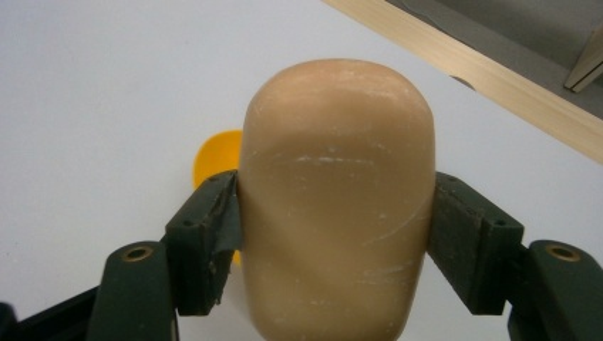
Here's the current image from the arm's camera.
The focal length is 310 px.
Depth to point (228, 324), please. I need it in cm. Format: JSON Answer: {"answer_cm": 19.1}
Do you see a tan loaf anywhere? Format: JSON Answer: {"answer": true}
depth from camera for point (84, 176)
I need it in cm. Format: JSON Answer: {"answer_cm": 23.0}
